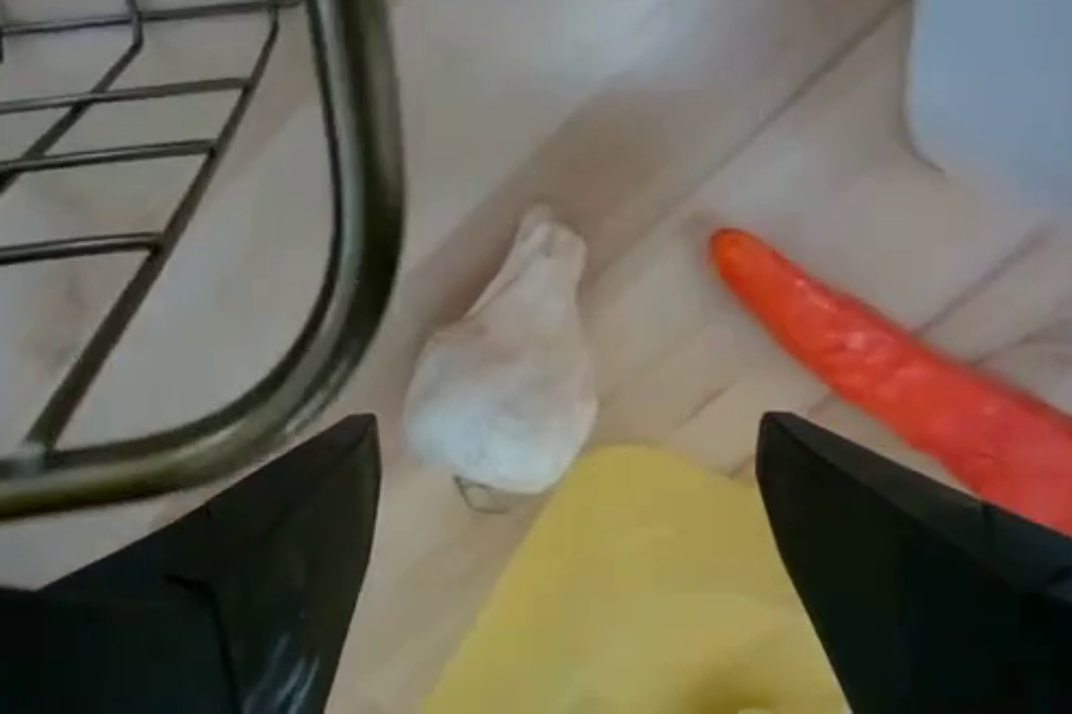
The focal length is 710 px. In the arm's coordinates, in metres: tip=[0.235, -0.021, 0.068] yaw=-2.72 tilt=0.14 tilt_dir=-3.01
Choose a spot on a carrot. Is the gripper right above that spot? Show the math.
Carrot: pixel (1047, 465)
Going straight down, the gripper lands at: (501, 287)
Offset right in the image ≈ 0.140 m
Offset up in the image ≈ -0.044 m
Image right, in the arm's axes = (cos(yaw), sin(yaw)) = (cos(-2.72), sin(-2.72)) = (-0.912, -0.409)
Image up, in the arm's axes = (-sin(yaw), cos(yaw)) = (0.409, -0.912)
Move = offset right × image right + offset up × image up = 0.140 × (-0.912, -0.409) + (-0.044) × (0.409, -0.912) = (-0.146, -0.017) m
Target = tip + move = (0.235, -0.021) + (-0.146, -0.017) = (0.089, -0.038) m
Distance to move = √((-0.146)² + (-0.017)²) = 0.147 m
Lined up (within 0.02 m)? 0.147 ≥ 0.02, so no
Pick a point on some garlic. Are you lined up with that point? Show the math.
Garlic: pixel (502, 389)
Going straight down, the gripper lands at: (501, 287)
Offset right in the image ≈ -0.001 m
Offset up in the image ≈ -0.020 m
Image right, in the arm's axes = (cos(yaw), sin(yaw)) = (cos(-2.72), sin(-2.72)) = (-0.912, -0.409)
Image up, in the arm's axes = (-sin(yaw), cos(yaw)) = (0.409, -0.912)
Move = offset right × image right + offset up × image up = -0.001 × (-0.912, -0.409) + (-0.020) × (0.409, -0.912) = (-0.007, 0.019) m
Target = tip + move = (0.235, -0.021) + (-0.007, 0.019) = (0.228, -0.002) m
Distance to move = √((-0.007)² + 0.019²) = 0.02025 m
Lined up (within 0.02 m)? 0.02025 ≥ 0.02, so no
